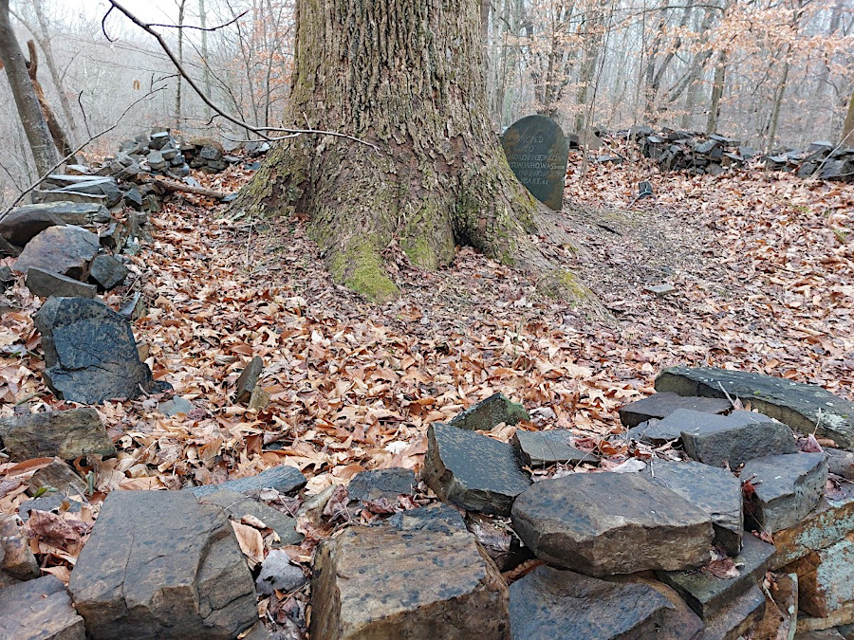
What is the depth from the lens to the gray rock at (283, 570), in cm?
174.0
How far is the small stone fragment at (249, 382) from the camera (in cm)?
354.9
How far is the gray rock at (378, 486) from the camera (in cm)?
223.6
